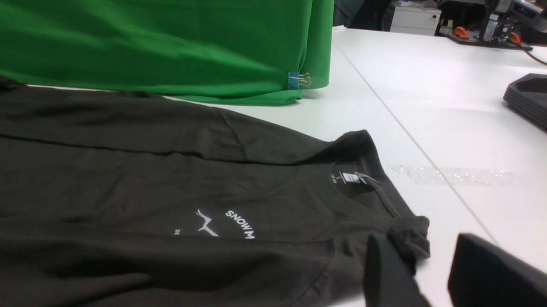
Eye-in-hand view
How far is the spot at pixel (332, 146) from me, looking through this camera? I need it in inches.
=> 20.4
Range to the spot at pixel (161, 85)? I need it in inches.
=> 25.7
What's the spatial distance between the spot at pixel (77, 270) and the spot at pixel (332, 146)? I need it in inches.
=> 12.9
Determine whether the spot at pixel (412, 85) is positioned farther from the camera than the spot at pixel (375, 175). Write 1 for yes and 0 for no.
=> 1
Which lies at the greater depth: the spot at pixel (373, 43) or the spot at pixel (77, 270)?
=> spot at pixel (373, 43)
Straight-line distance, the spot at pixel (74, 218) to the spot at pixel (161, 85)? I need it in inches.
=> 13.3
